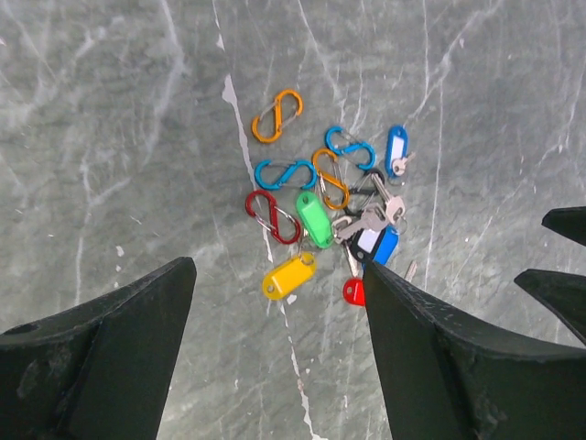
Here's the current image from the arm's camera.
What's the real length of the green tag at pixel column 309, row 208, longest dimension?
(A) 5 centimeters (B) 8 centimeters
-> A
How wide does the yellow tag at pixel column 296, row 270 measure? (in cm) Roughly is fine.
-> 2 centimeters
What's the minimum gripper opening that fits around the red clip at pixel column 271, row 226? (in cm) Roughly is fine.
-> 2 centimeters
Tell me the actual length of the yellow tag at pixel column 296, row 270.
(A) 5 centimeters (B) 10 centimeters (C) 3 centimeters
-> A
